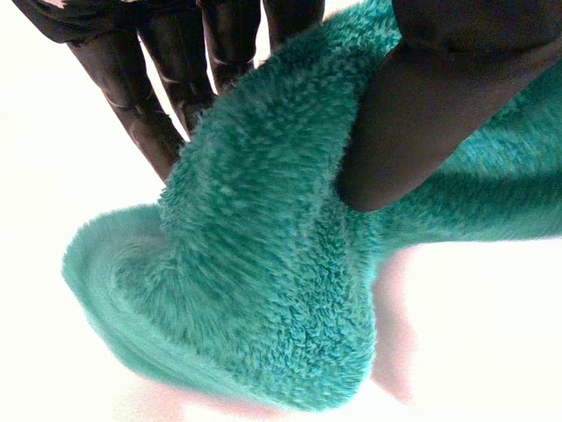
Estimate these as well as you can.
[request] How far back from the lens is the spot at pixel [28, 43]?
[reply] Around 466 millimetres
